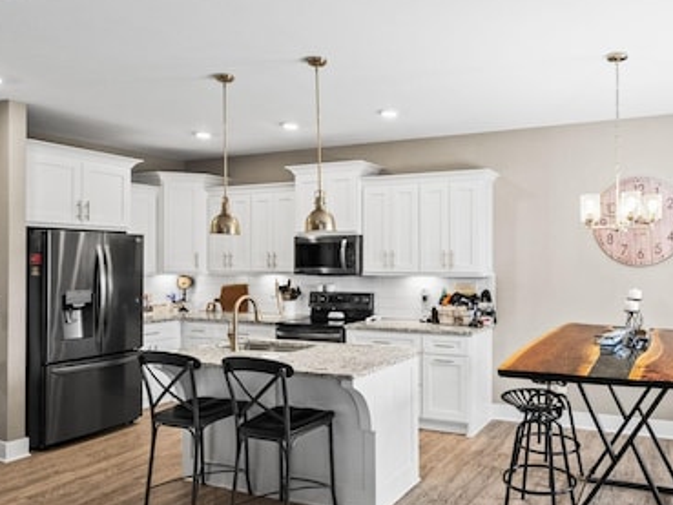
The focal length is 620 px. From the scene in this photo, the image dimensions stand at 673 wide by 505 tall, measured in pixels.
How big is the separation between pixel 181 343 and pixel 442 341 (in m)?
2.99

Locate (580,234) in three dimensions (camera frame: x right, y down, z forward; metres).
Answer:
(2.12, -0.16, 5.12)

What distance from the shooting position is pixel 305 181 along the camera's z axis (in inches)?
246

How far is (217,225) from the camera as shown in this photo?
13.3 ft

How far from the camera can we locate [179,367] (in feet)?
12.4

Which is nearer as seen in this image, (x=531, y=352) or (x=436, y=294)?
(x=531, y=352)

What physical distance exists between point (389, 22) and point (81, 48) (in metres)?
1.76

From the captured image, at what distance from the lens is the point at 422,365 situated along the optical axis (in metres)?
5.31

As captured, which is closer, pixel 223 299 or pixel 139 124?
pixel 139 124

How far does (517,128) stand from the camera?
17.6 ft

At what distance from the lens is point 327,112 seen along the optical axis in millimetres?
4922

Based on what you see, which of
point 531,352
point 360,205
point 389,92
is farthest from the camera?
point 360,205

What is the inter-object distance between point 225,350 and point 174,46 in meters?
1.86

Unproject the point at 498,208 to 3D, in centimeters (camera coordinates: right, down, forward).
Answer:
(150, -40, 554)

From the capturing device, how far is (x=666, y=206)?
187 inches

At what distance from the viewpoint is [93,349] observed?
541 cm

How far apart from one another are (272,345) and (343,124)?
6.92ft

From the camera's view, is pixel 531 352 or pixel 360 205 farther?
pixel 360 205

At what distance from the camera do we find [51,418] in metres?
5.13

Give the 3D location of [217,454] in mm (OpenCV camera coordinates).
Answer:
(-746, 1311, 4233)

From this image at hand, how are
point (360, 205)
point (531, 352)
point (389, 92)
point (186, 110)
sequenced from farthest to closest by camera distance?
point (360, 205), point (186, 110), point (389, 92), point (531, 352)

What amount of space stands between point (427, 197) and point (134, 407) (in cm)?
317

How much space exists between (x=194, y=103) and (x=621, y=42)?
3060 millimetres
